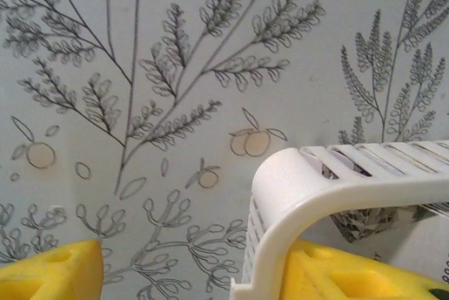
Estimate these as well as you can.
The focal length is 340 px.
The end effector points straight at the white basket near [303, 186] after shifting 30 mm right and 20 mm up.
In camera coordinates, the white basket near [303, 186] has a depth of 88 mm.
